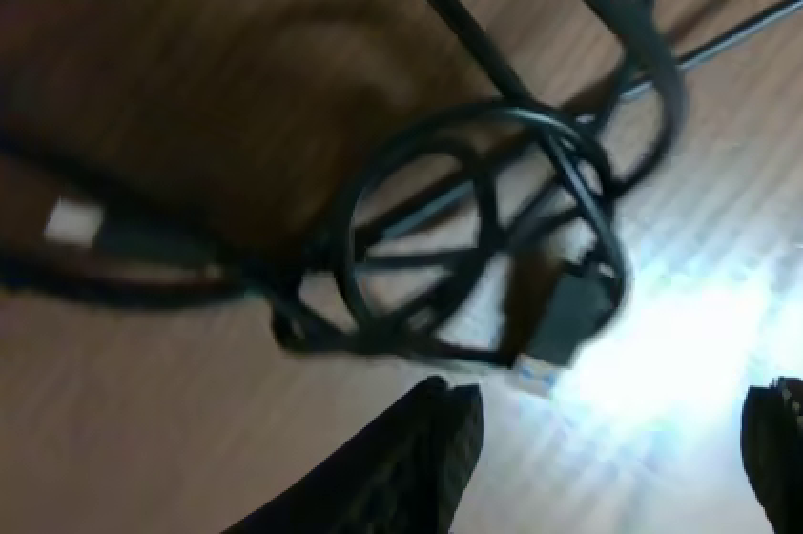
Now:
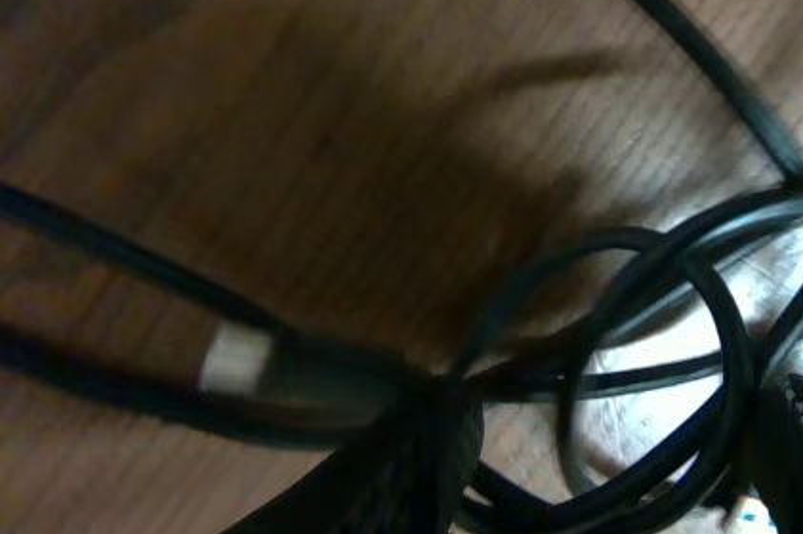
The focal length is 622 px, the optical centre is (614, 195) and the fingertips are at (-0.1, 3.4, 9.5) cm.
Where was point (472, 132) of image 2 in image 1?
[291, 51]
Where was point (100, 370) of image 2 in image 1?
out of view
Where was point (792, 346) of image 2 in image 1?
[547, 229]
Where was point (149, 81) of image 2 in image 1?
out of view
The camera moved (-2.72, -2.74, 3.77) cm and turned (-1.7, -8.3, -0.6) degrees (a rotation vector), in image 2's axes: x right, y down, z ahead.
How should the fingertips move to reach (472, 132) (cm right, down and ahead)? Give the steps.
Same point in image 1: (291, 51)
Lens distortion: small
Corrected for the turn = (291, 51) rotated by (1.7, 8.3, 0.6) degrees = (398, 38)
Disparity in y = 38 - 132 = -94 px
Pixels from centre = 38 - 195 = -157 px
Depth = (focal length · move down - pixels from centre · move ahead) / disparity = (622 · (-2.74) - (-157) · 3.77) / (-94) = (-1704.28 - (-591.89)) / (-94) = -1112.39 / (-94) = 11.8 cm
Right of the camera = (x - centre x) · depth / focal length = (472 - 614) · 11.8 / 622 = -2.7 cm
Down from the camera = (y - centre y) · depth / focal length = (132 - 195) · 11.8 / 622 = -1.2 cm
From the fingertips = (right, down, depth) - fingertips = (-2.7, -1.2, 11.8) - (-0.1, 3.4, 9.5) = (-2.6, -4.6, 2.3) cm
Between the fingers? no
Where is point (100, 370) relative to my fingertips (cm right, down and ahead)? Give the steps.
Same point in image 1: out of view, so can't triangulate
Estimated depth ≈ 11.1 cm
Right of the camera = (x - centre x) · depth / focal length = (100 - 614) · 11.1 / 622 = -9.2 cm
Down from the camera = (y - centre y) · depth / focal length = (370 - 195) · 11.1 / 622 = 3.1 cm
From the fingertips = (right, down, depth) - fingertips = (-9.2, 3.1, 11.1) - (-0.1, 3.4, 9.5) = (-9.1, -0.3, 1.6) cm
Between the fingers? no
